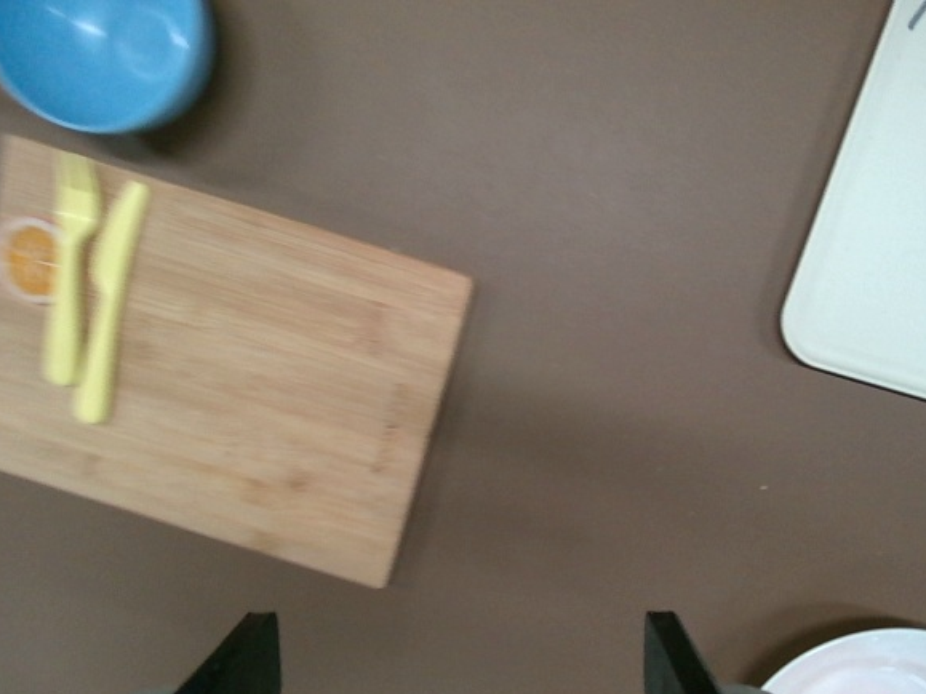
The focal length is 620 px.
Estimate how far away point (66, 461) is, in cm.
45.3
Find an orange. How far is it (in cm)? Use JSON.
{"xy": [26, 240], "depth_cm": 42.1}
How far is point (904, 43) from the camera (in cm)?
38.7
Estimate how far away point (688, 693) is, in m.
0.114
